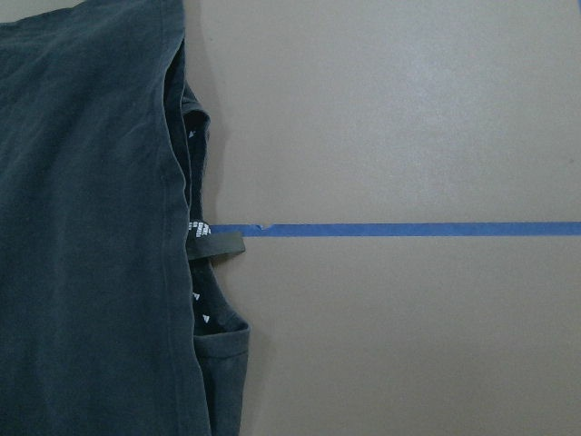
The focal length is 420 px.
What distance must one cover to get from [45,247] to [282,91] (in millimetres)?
231

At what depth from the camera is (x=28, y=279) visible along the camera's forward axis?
32.7 cm

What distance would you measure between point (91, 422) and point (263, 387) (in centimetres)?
11.9

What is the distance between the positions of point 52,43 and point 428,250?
1.312ft

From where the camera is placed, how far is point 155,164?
0.344 metres

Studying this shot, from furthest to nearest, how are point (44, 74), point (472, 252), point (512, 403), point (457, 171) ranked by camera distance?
1. point (44, 74)
2. point (457, 171)
3. point (472, 252)
4. point (512, 403)

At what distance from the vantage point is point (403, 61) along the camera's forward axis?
35.6cm

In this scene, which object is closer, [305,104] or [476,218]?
[476,218]

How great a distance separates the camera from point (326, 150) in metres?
0.338

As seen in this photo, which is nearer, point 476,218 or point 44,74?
point 476,218

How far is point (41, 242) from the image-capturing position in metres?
0.335

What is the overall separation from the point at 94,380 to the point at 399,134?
29.0 centimetres

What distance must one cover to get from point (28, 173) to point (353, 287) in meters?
0.285

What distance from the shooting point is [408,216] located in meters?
0.311

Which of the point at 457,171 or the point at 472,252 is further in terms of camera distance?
the point at 457,171

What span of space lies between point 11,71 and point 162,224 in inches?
9.45

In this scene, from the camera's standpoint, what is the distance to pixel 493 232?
29.9 cm

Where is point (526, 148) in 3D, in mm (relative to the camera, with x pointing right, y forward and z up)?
(178, 317, 52)

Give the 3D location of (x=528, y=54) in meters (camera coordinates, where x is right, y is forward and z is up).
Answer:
(0.194, 0.343, 0.132)

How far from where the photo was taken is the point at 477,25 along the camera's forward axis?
358mm

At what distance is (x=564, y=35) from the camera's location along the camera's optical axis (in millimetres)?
344

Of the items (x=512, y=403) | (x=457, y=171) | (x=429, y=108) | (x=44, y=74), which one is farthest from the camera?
(x=44, y=74)

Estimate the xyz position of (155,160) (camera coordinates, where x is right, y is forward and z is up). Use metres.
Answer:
(-0.112, 0.345, 0.046)
